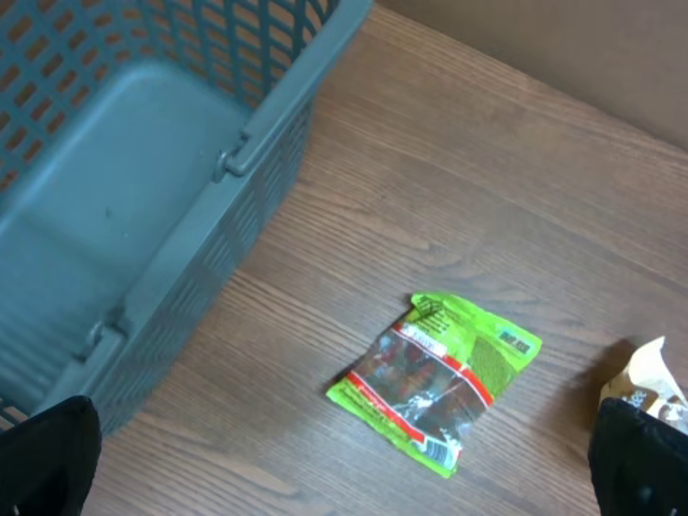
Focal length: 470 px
The physical width of the green packet comes out to 5 inches.
The camera sees the basket at a depth of 20 inches.
The distance of the green packet at (436, 370) from the basket at (95, 123) is about 18 inches.
